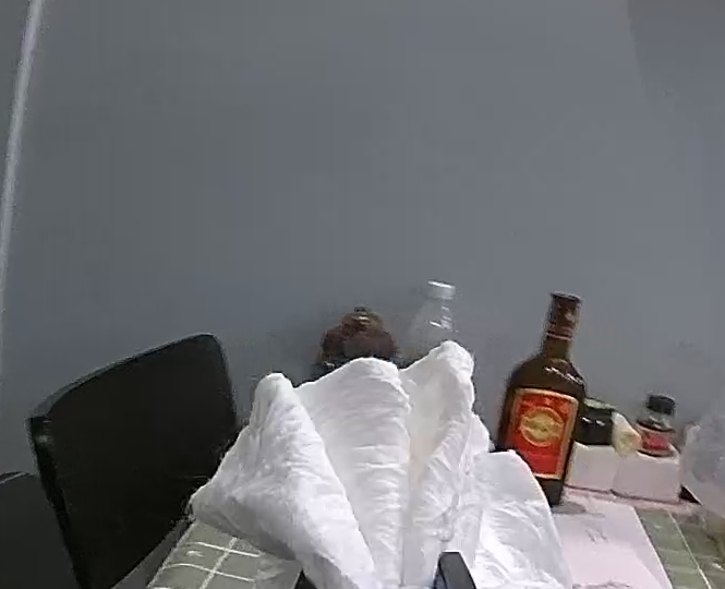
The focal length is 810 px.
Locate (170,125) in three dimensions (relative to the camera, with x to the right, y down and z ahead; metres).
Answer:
(-0.263, -0.234, 1.090)

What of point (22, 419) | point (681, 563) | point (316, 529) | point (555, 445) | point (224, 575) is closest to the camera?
point (316, 529)

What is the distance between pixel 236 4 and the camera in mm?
1059

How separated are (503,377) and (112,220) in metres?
0.584

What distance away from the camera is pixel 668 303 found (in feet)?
3.464

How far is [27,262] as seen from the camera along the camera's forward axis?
1.139 m

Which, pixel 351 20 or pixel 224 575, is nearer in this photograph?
pixel 224 575

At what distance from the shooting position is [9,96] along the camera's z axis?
1100mm

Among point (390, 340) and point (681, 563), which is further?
point (390, 340)

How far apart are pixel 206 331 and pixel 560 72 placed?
0.593 m

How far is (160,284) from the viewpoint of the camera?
112.0cm

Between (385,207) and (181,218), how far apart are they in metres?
0.280

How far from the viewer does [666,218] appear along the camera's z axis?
3.418ft

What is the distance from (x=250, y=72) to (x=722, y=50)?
639 mm

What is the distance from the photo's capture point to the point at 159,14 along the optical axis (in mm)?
1072

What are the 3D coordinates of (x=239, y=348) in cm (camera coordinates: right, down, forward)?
(-17.0, 7.3, 112.0)

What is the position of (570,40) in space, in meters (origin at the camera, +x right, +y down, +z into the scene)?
(0.271, -0.340, 1.024)

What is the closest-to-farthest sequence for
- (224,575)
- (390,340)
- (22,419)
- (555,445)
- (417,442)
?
(417,442)
(224,575)
(555,445)
(390,340)
(22,419)

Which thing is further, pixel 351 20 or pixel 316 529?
pixel 351 20

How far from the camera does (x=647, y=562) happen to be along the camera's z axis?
80.4 cm

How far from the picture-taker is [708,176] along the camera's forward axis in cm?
102.9

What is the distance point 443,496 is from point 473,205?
37.33 inches

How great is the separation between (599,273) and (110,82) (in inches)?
28.41
